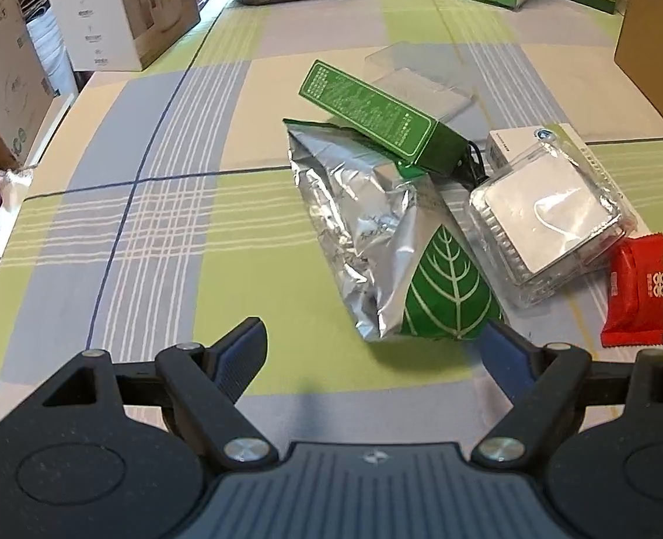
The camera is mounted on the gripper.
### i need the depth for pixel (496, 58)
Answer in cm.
37.9 cm.

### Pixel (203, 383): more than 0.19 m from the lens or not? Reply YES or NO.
NO.

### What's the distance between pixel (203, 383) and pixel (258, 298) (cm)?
16.4 cm.

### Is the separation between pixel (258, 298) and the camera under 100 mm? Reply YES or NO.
NO.

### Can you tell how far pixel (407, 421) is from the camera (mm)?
198 mm.

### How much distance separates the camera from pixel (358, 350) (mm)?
224 mm.

